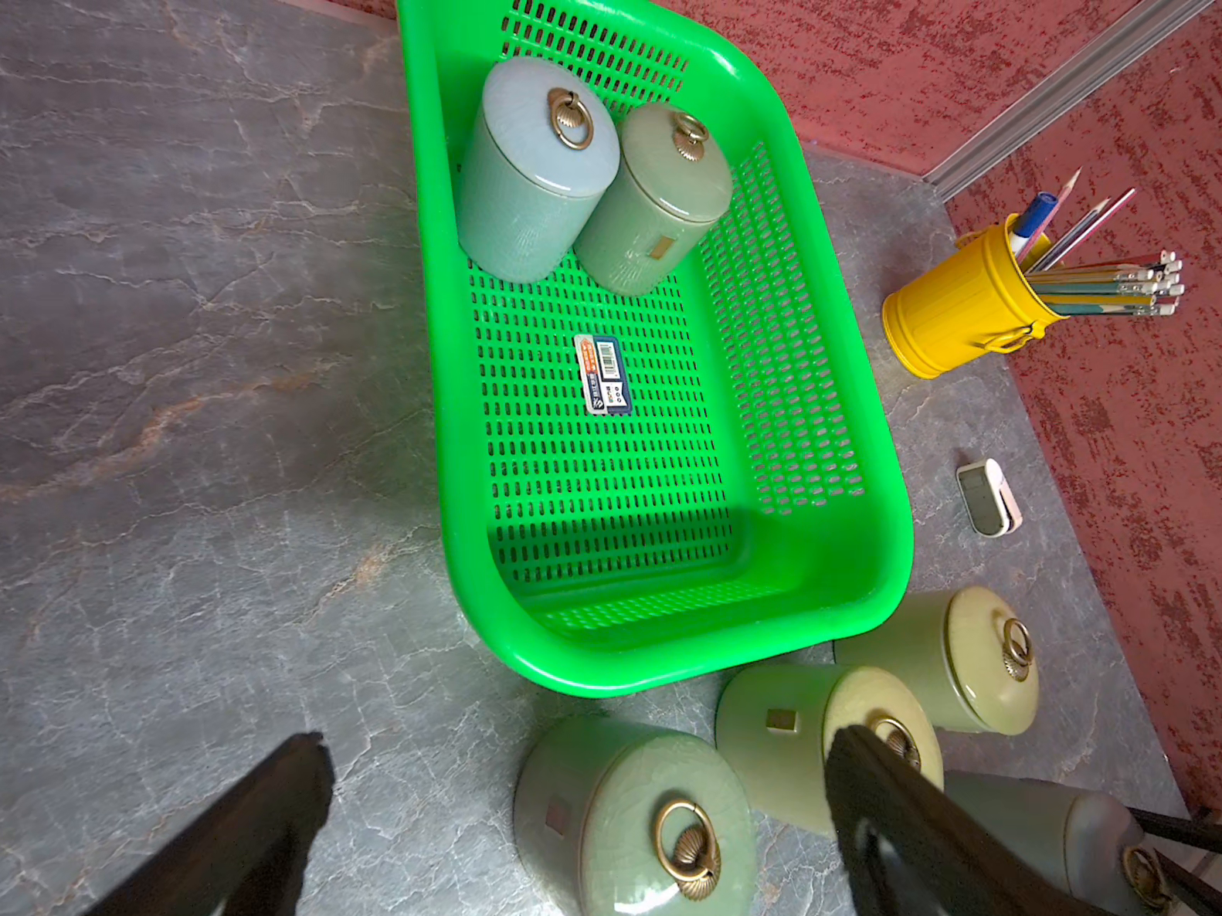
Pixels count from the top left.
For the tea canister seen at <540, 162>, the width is 7.6cm.
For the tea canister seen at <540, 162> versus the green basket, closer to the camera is the tea canister.
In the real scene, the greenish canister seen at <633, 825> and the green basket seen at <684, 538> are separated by 18.0cm, point to point.
